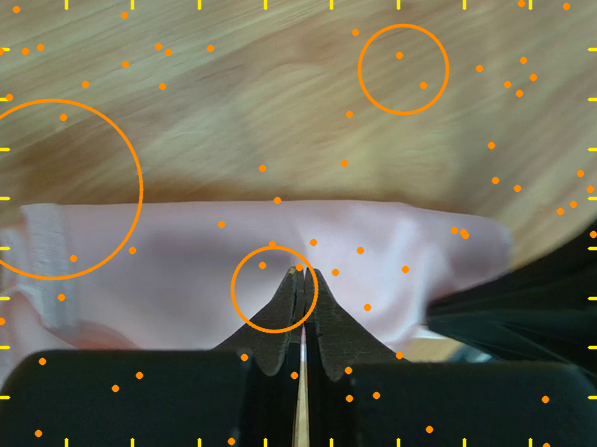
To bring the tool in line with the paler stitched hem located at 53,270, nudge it left.
